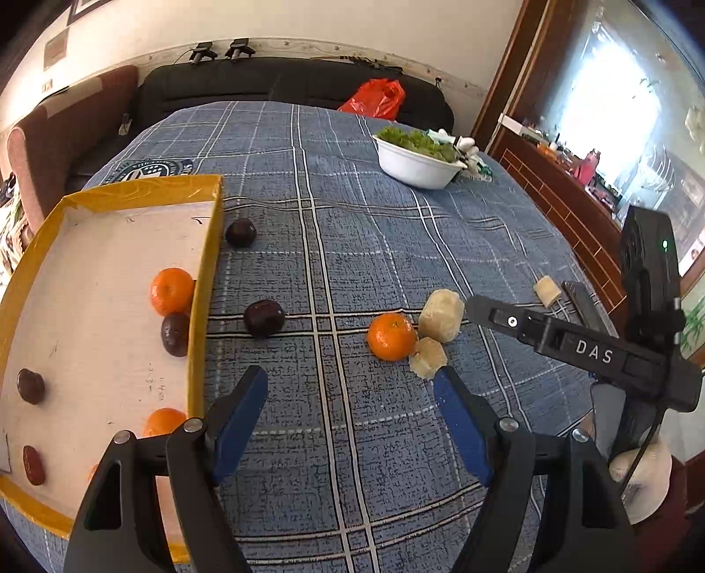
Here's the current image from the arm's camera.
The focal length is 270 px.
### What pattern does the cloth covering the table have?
It has a plaid pattern of crossing light and dark lines.

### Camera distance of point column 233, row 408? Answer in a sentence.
Point column 233, row 408 appears at a camera distance of 0.080 metres.

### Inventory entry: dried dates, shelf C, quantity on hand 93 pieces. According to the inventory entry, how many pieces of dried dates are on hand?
The entry lists 93 pieces of dried dates on hand.

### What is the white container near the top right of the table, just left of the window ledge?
A bowl of leafy greens

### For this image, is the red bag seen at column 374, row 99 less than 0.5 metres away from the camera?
No.

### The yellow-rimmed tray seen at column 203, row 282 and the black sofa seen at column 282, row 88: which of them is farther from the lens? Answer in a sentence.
Between the yellow-rimmed tray seen at column 203, row 282 and the black sofa seen at column 282, row 88, the greater distance from the camera belongs to the black sofa.

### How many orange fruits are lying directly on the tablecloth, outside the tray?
There is one orange fruit directly on the tablecloth.

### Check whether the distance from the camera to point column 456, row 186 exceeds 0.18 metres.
Yes.

